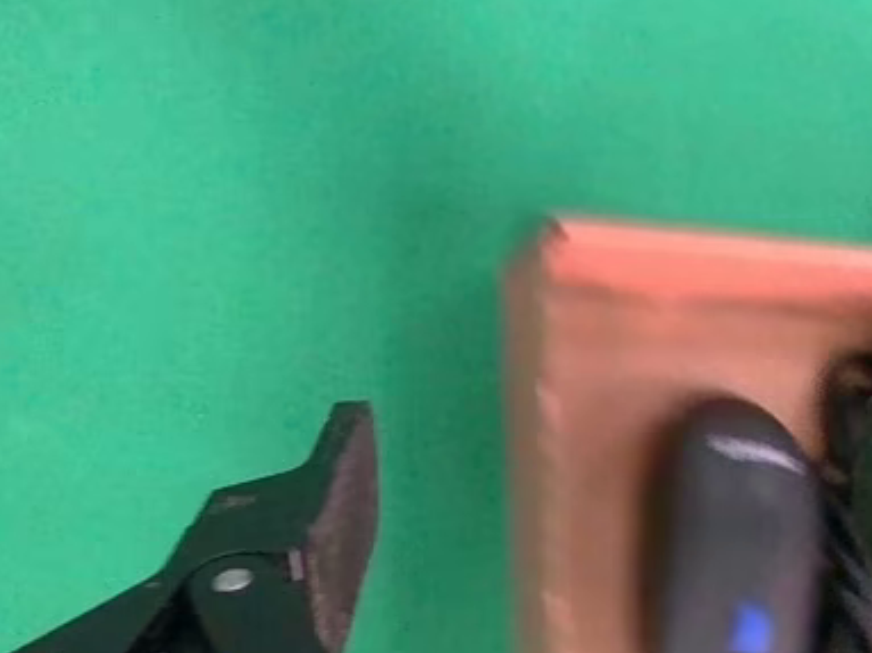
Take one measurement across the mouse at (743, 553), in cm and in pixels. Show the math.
Actual size ≈ 5.6 cm
Edge pixels: (651, 550), (819, 557)
Apparent size = √((819 − 651)² + (557 − 550)²) = 168 px
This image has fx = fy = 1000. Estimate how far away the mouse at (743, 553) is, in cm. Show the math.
Depth = focal length × actual size ÷ apparent size = 1000 × 5.6 ÷ 168 = 33.3 cm
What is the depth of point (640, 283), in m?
0.342
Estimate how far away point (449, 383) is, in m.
0.340
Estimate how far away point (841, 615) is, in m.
0.333
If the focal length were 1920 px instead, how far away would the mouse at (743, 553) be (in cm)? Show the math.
Depth = focal length × actual size ÷ apparent size = 1920 × 5.6 ÷ 168 = 64.0 cm
